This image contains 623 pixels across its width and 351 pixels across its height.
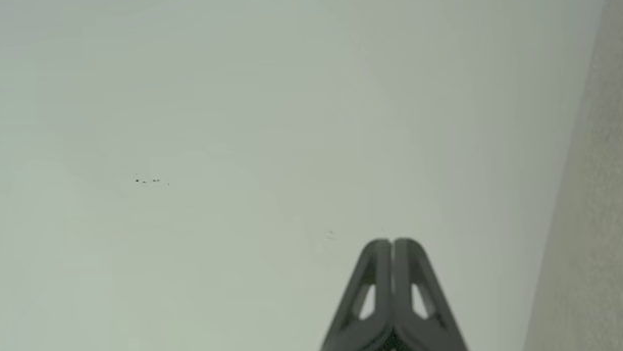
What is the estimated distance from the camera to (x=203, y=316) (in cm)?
84.5

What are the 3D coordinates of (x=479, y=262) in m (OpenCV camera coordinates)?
(0.252, 0.130, 0.711)

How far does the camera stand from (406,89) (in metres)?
0.60

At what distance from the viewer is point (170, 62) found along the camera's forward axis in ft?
2.09

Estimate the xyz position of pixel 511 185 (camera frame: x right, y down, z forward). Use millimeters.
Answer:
(269, 11, 641)

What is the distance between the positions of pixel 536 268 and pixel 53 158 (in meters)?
0.70

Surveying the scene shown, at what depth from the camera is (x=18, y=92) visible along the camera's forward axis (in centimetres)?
68.8

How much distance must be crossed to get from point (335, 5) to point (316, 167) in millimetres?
207

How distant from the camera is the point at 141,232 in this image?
2.528 feet

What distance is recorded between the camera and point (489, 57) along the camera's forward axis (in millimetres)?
568

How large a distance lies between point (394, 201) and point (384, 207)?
17 millimetres

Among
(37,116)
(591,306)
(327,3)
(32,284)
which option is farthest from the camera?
(32,284)

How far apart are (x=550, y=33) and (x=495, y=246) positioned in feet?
1.00

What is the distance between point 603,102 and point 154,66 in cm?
51.2

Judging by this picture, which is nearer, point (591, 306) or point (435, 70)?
point (591, 306)

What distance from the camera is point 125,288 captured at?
83.1 cm

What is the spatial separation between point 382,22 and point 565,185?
0.968 ft

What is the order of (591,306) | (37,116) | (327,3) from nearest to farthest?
(591,306)
(327,3)
(37,116)

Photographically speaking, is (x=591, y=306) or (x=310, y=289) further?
(x=310, y=289)

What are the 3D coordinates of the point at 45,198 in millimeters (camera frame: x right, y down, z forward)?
(-375, 35, 763)

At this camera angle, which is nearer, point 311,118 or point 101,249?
point 311,118

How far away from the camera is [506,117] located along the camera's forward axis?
1.962 feet

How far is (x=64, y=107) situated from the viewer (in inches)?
27.14
